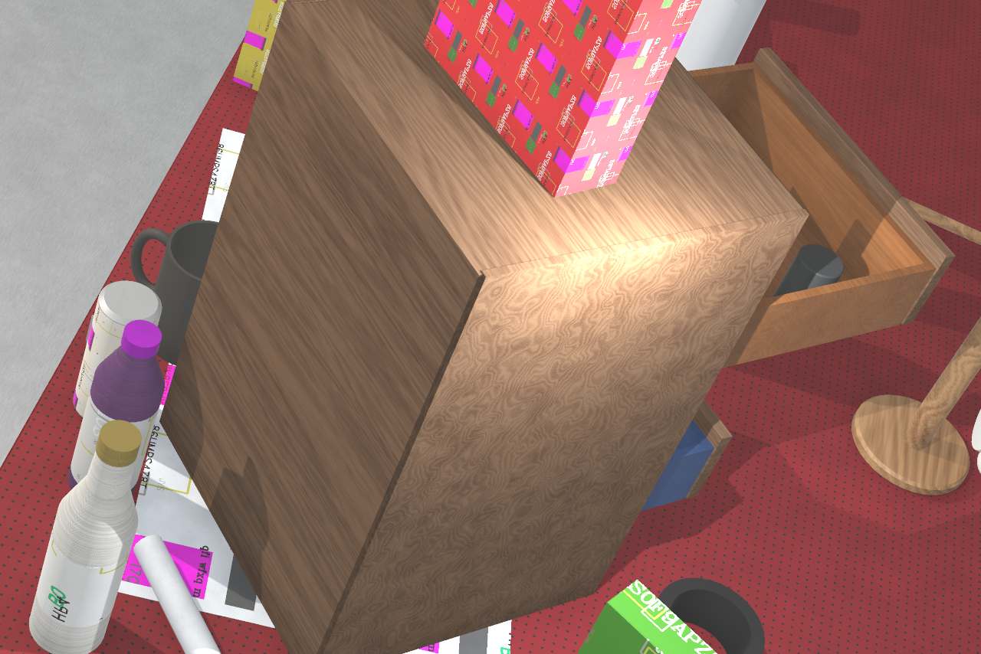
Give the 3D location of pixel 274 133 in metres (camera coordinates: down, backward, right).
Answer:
(-0.145, -1.486, -0.161)

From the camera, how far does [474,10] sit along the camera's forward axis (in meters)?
1.397

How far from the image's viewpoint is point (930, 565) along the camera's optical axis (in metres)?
1.925

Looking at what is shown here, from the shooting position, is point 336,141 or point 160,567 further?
point 160,567

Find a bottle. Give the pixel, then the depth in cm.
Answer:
(89, 548), 145.6 cm

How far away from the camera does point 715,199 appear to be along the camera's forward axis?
1434 millimetres

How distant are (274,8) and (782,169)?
582 mm

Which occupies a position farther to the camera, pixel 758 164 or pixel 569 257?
pixel 758 164

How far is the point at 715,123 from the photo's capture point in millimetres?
1501

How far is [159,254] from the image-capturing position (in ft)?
6.214

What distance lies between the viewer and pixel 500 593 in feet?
5.452

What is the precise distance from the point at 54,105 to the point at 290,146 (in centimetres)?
175.0

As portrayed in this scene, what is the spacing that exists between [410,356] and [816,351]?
2.704 feet

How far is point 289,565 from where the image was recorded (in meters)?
1.589

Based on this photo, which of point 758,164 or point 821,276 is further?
point 821,276

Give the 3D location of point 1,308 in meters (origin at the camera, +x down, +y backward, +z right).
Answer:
(-0.026, -2.786, -0.686)

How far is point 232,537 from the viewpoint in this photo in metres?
1.666

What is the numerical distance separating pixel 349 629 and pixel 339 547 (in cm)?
8.8
